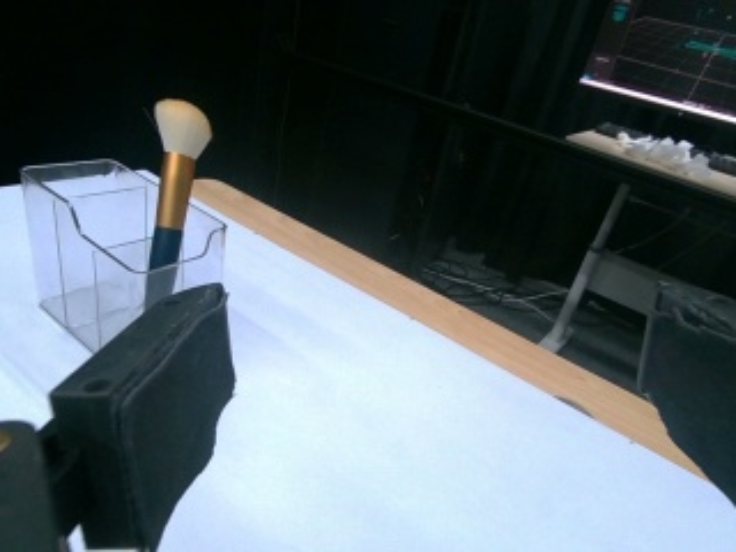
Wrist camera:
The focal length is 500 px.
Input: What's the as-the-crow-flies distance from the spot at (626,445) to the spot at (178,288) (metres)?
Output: That's roughly 0.332 metres.
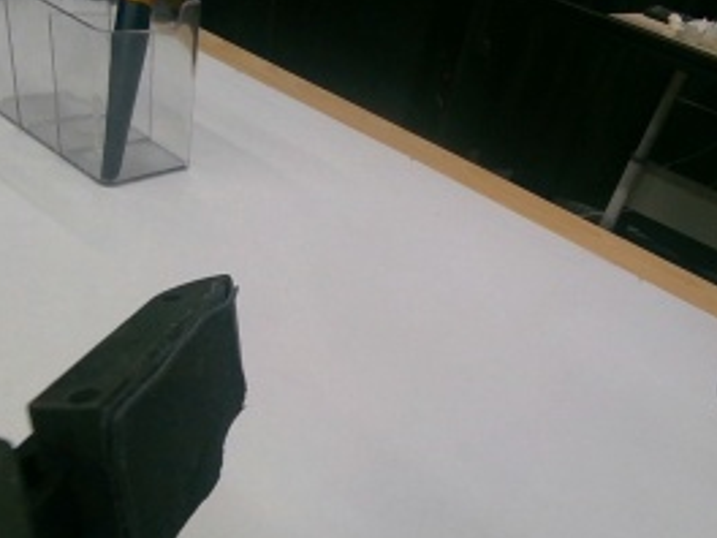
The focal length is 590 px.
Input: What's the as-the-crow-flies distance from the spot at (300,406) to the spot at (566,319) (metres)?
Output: That's roughly 0.173 metres.
